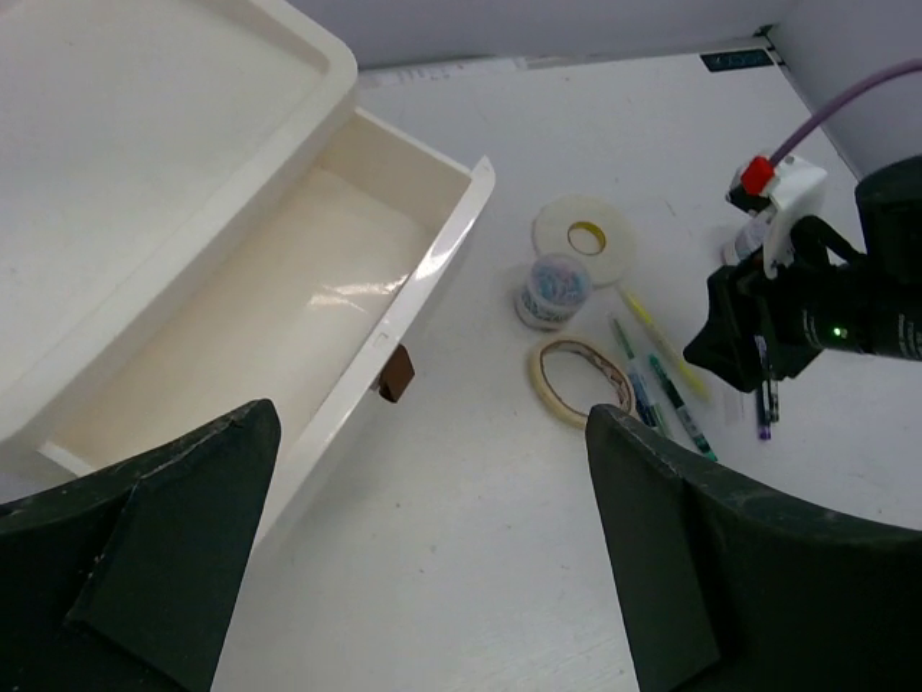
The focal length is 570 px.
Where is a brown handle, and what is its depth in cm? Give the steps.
Pixel: (395, 378)
Edge pixels: (382, 397), (408, 356)
Apparent size = √((408 − 382)² + (397 − 356)²) = 49 px
Actual size ≈ 2.8 cm
Distance = focal length × actual size / apparent size = 570 × 2.8 / 49 = 32.6 cm
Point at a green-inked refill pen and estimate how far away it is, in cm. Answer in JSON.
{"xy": [667, 385], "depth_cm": 54.4}
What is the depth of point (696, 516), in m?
0.084
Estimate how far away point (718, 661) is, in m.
0.078
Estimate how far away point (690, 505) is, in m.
0.086
